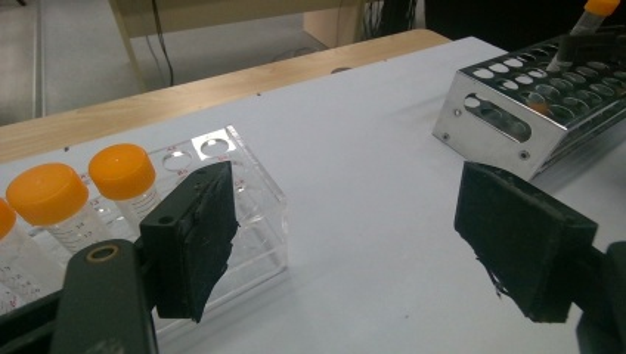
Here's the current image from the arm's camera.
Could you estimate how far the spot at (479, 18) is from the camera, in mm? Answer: 1146 mm.
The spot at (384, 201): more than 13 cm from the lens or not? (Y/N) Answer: Y.
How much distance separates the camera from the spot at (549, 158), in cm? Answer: 26.6 cm.
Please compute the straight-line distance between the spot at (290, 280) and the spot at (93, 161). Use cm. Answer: 14.2 cm.
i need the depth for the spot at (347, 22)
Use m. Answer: 1.805 m.
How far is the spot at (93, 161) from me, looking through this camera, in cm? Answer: 11.8 cm.
